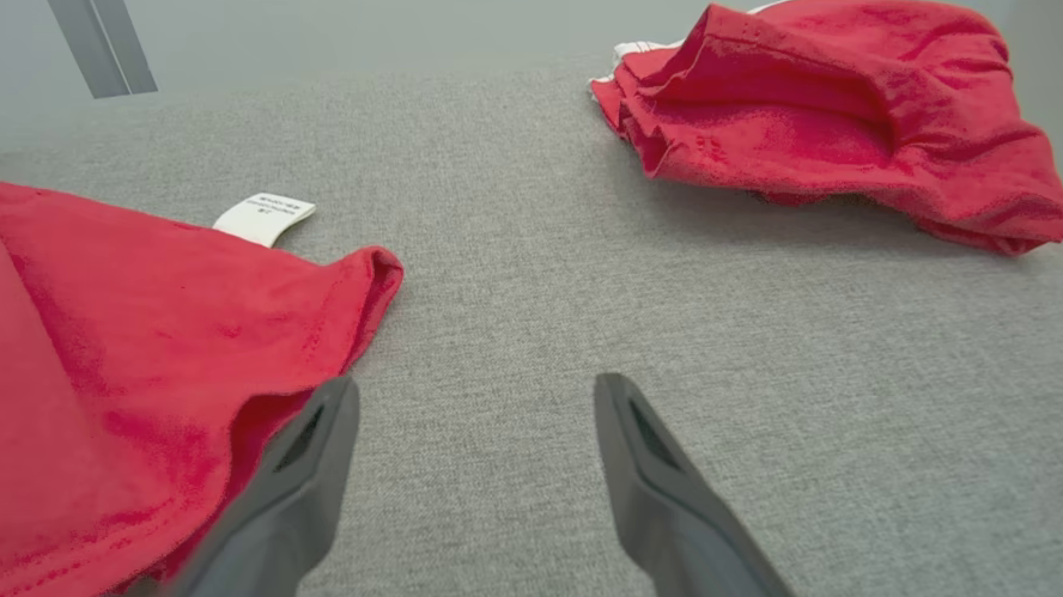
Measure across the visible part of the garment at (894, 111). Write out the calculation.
Actual size ≈ 18.6 cm
Endpoints: (622, 51), (1049, 145)
Apparent size = √((1049 - 622)² + (145 - 51)²) = 437 px
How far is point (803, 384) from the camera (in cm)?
17.7
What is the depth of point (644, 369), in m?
0.181
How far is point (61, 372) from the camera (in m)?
0.158
